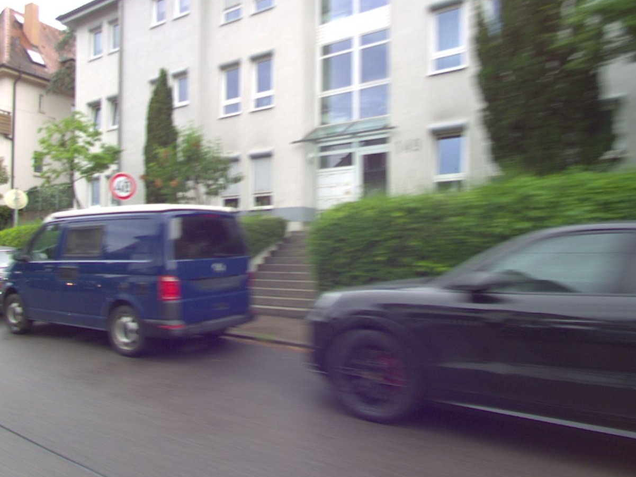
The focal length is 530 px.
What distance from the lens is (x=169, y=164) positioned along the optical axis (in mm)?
14054

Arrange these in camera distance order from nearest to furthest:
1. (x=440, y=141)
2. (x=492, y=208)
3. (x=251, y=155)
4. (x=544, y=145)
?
1. (x=492, y=208)
2. (x=544, y=145)
3. (x=440, y=141)
4. (x=251, y=155)

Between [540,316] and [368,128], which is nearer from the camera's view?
[540,316]

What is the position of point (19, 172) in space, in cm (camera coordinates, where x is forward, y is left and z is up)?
(2560, 1539, 329)

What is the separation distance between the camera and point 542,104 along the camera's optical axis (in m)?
8.38

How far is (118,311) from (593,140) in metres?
7.45

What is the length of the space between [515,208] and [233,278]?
395cm

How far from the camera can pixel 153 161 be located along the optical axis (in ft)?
45.7

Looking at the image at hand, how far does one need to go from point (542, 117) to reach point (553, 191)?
1.65m

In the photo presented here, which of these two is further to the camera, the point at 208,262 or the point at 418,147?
the point at 418,147

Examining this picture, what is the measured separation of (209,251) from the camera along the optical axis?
715 centimetres

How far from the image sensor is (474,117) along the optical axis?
1208cm

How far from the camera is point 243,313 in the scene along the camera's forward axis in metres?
7.51

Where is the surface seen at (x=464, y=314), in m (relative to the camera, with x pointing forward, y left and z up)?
(4.12, -1.07, -0.55)

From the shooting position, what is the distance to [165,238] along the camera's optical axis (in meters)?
6.47

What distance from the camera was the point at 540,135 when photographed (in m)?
8.60

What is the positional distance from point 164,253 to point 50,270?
8.49 ft

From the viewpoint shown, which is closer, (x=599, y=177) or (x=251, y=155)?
(x=599, y=177)

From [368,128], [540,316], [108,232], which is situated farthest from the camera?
[368,128]

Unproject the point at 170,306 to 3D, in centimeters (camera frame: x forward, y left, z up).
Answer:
(639, 184, -82)

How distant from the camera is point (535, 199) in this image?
7.38 metres

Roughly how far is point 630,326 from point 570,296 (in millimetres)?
426

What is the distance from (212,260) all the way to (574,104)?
5.79 metres
